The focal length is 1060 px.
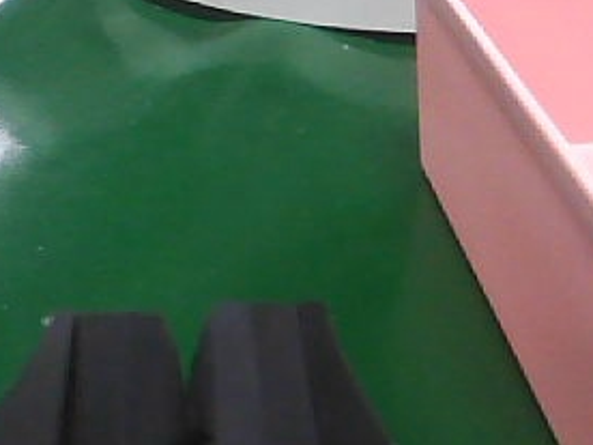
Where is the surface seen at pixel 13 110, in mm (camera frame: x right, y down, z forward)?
(-142, -56, 521)

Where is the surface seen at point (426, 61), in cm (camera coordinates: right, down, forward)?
(5.2, -6.4, 42.7)

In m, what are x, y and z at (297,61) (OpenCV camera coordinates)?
(0.001, -0.086, 0.568)

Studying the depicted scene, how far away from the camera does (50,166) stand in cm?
47.4

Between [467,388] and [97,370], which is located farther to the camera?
[467,388]

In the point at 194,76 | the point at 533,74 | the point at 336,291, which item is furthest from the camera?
the point at 194,76

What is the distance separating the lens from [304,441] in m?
0.10

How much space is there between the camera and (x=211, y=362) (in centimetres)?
10.7

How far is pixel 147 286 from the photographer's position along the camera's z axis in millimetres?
397

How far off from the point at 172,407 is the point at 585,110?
1.303 feet

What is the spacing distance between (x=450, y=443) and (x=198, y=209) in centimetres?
15.7

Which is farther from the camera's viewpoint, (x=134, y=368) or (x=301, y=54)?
(x=301, y=54)

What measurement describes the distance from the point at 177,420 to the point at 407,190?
35.8cm

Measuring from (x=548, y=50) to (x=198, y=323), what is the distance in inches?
7.59

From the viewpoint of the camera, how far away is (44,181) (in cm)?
46.2

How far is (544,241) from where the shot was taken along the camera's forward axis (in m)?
0.31

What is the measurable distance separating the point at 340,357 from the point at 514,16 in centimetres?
36.0

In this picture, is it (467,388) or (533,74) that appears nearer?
(467,388)

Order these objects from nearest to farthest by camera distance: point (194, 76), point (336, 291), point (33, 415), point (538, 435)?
point (33, 415) < point (538, 435) < point (336, 291) < point (194, 76)

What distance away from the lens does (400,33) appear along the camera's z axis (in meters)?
0.59

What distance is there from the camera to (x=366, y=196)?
0.45m

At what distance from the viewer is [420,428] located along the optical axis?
0.34m

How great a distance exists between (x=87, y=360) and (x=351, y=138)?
0.39 m
